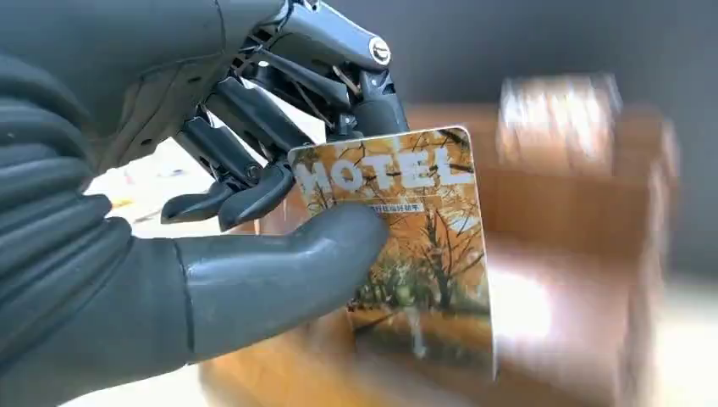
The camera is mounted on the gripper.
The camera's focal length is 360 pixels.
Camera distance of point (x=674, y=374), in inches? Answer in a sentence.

The distance from the camera to point (x=674, y=374) is 7.3 inches.

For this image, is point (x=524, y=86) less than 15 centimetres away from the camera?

no

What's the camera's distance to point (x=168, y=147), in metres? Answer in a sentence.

In this image, the depth of point (x=168, y=147) is roughly 0.839 metres.

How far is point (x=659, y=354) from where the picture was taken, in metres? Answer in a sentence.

The distance between the lens and point (x=659, y=354) is 0.199 metres.

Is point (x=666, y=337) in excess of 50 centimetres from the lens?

no

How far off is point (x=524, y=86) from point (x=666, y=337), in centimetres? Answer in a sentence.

The actual distance between point (x=666, y=337) and point (x=524, y=86) is close to 17.9 centimetres.

